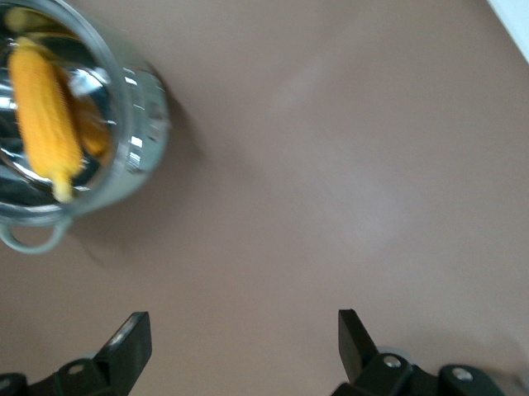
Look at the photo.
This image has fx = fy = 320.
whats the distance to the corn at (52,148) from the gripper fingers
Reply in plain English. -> The gap from the gripper tips to the corn at (52,148) is around 30 centimeters.
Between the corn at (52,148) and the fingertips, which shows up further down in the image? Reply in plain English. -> The fingertips are further down in the image.
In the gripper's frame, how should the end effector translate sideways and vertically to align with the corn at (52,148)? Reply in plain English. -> To center the corn at (52,148) on the tool axis, the gripper moves 22 centimeters left and 9 centimeters up.
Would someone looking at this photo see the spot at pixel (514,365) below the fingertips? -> Yes.
